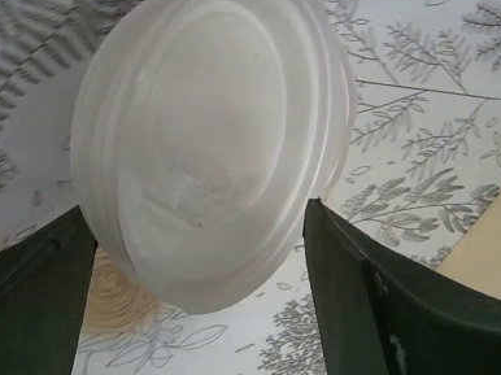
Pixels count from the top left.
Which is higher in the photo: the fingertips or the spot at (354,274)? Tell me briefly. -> The fingertips are higher in the photo.
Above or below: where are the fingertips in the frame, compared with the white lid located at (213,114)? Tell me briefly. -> In the frame, the fingertips are below the white lid located at (213,114).
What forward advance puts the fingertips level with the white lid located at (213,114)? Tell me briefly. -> Still 0.02 meters.
